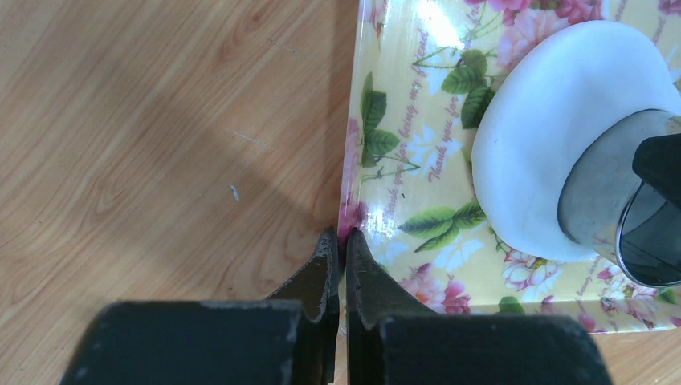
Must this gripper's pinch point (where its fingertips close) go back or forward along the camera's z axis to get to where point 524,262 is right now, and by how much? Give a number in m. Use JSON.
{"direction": "forward", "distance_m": 0.024}

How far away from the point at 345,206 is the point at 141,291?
95 millimetres

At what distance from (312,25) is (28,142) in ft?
0.346

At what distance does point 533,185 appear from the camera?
14.3cm

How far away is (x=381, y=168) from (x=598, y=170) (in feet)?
0.283

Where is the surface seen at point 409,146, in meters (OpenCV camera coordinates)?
(0.025, -0.020, 0.139)

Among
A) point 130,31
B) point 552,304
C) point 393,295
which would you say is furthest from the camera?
point 552,304

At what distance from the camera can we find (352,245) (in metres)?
0.121

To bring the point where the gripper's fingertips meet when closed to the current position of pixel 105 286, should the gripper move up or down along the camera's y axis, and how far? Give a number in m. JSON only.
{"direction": "down", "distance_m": 0.020}

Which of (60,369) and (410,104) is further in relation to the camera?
(60,369)

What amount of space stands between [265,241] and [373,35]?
91 mm

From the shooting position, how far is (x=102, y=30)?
10.9 centimetres

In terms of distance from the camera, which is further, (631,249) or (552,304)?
(552,304)

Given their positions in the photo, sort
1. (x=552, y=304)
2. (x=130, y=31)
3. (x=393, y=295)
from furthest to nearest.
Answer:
1. (x=552, y=304)
2. (x=130, y=31)
3. (x=393, y=295)

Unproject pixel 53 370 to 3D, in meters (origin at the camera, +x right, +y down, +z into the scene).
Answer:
(-0.131, 0.078, 0.153)

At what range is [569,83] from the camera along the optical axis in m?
0.128

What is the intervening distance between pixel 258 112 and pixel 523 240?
0.412 feet

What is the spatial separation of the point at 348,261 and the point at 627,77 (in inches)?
5.10

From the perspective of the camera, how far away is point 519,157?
13.6 centimetres

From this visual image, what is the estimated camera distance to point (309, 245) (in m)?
0.152

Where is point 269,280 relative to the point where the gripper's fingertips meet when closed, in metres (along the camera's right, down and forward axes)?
(-0.033, 0.020, 0.006)

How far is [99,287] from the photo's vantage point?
142 millimetres

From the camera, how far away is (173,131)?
0.125m

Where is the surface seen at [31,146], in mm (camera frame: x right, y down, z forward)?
(-108, -17, 118)

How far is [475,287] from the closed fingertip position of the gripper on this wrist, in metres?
0.077

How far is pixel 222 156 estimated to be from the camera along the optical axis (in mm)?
131

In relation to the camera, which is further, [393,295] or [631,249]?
[631,249]
